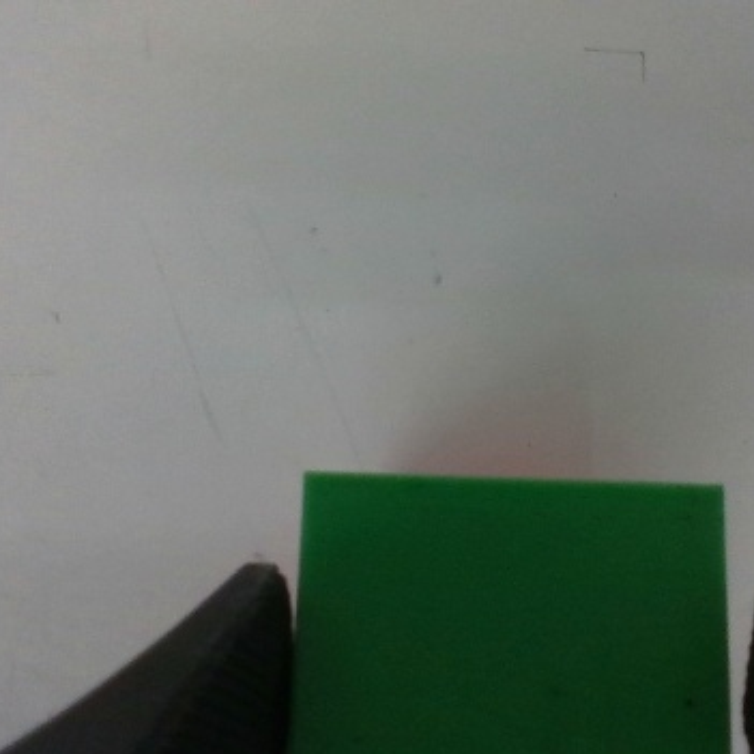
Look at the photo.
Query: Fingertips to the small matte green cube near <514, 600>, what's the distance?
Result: Around 0.8 cm
